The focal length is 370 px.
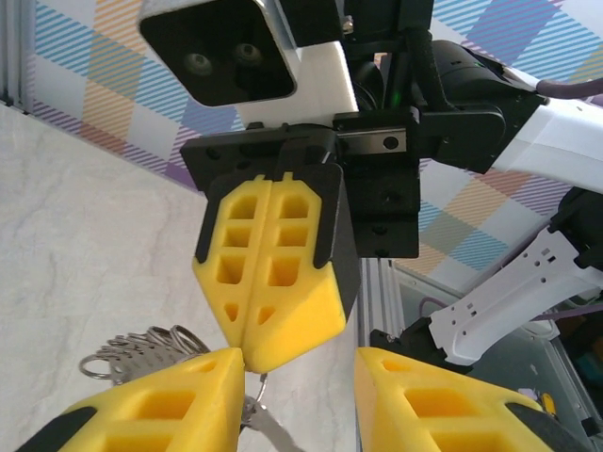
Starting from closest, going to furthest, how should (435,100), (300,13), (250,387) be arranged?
(300,13), (435,100), (250,387)

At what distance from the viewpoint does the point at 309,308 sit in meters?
0.11

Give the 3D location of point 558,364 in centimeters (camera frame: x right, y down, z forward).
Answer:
(60.0, 31.5, 83.7)

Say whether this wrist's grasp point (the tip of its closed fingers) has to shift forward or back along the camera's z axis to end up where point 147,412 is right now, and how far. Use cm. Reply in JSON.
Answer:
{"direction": "back", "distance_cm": 2.2}

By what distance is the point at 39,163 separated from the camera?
1.863 feet

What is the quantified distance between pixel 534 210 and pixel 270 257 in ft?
2.50

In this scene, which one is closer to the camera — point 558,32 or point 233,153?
point 233,153

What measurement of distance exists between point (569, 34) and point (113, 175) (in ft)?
2.42

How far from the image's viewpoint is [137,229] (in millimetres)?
567

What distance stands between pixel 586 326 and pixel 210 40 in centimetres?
293.2

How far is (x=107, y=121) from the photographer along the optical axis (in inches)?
27.55

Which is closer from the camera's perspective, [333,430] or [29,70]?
[333,430]

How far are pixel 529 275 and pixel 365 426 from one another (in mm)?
396

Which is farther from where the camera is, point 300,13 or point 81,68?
point 81,68

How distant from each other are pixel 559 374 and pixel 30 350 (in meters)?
0.99

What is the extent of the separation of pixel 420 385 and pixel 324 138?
0.09m

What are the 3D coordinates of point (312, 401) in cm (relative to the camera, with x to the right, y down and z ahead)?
(2.2, 23.6, 49.8)

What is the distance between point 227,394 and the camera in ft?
0.24

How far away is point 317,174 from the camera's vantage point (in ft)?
0.43

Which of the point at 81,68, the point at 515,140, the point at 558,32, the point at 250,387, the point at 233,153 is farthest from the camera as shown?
the point at 81,68

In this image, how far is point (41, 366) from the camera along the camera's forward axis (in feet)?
1.26

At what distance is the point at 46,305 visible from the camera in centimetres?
42.9

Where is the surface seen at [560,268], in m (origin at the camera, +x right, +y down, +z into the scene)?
(0.268, 0.042, 0.372)

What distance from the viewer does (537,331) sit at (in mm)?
880

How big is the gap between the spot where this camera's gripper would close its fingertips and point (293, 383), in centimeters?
44.9

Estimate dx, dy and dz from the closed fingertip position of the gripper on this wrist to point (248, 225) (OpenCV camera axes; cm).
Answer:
(-1.7, -3.6, 3.6)

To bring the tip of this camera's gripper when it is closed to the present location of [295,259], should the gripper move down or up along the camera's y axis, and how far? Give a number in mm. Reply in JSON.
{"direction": "up", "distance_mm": 25}
